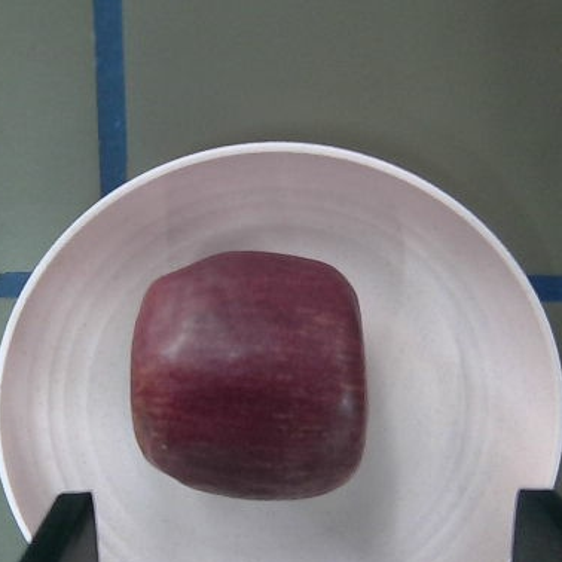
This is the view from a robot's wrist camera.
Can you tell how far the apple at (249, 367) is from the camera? approx. 17.9 cm
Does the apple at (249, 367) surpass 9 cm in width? no
